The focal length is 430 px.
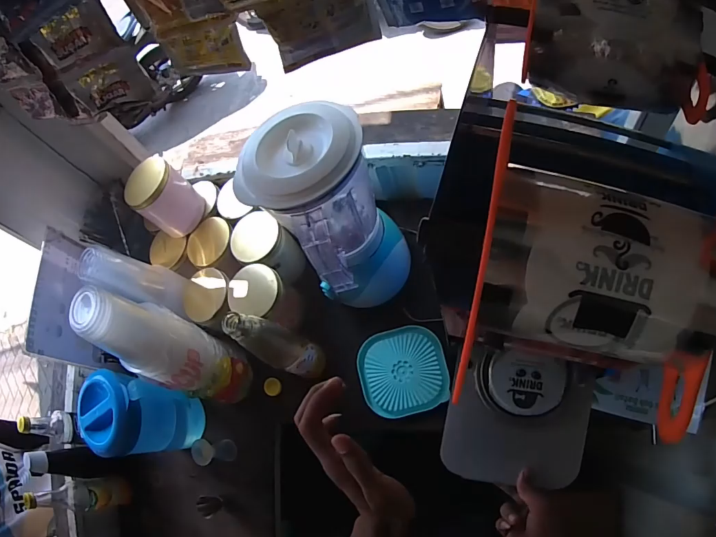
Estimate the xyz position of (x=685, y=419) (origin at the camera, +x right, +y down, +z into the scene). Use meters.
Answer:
(0.176, 0.080, 0.170)

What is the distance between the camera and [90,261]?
52.2 cm

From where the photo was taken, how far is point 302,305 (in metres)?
0.717

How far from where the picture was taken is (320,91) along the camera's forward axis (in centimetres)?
207.7

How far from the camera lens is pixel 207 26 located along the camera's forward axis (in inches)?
12.72

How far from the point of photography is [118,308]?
436 millimetres

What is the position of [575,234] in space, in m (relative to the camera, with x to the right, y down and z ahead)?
(0.100, -0.018, 0.178)

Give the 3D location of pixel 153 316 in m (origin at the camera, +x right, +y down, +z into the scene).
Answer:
(-0.263, 0.052, 0.494)

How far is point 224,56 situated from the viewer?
37.2 centimetres

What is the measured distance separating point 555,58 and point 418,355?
490mm

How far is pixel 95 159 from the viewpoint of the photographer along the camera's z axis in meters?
0.664

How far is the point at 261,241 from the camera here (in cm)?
66.2

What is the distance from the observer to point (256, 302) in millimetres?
621
